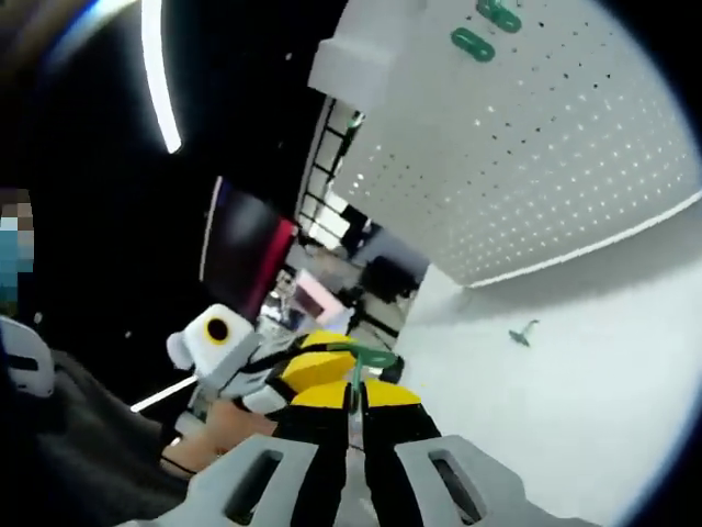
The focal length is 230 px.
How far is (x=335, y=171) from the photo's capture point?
4.466 meters

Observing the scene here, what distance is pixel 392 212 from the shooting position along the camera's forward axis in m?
0.415

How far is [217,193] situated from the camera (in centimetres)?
66.8

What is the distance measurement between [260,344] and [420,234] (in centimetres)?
33.8

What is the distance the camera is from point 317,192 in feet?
17.168

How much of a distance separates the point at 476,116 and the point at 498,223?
17.1cm

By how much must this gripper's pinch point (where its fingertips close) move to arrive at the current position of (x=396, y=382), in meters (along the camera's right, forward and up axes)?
(0.087, 0.379, -0.209)

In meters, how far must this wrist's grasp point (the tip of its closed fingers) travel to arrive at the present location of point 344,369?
0.020

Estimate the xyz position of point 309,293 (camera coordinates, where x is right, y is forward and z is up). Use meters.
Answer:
(-0.185, 0.932, -0.088)

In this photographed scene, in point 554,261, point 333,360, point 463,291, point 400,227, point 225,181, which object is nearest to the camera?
point 333,360

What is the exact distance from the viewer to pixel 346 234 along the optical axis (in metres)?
3.104

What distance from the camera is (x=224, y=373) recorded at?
0.169 metres

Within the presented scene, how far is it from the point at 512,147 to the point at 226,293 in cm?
106.1

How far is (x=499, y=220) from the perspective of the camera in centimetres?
29.6

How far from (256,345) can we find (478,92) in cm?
35.3

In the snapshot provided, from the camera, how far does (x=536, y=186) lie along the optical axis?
0.213 metres

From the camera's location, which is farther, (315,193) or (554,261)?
(315,193)

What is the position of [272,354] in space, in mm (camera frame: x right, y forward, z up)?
(-75, 192, -74)

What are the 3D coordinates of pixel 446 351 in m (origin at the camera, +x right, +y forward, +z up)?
(0.188, 0.432, -0.164)

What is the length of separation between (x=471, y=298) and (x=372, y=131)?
15.26 inches

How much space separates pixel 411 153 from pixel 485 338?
1.081 feet

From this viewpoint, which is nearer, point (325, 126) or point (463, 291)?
point (463, 291)

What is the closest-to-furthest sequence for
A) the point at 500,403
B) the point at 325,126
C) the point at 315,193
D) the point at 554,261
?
1. the point at 500,403
2. the point at 554,261
3. the point at 325,126
4. the point at 315,193

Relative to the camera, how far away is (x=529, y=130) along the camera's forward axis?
16.4 centimetres

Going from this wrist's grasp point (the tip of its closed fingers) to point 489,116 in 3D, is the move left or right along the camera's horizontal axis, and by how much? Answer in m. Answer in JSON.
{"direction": "right", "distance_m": 0.137}

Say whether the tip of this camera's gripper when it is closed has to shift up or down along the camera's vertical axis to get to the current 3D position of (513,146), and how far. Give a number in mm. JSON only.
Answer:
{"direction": "up", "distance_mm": 201}

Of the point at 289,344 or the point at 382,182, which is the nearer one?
the point at 289,344
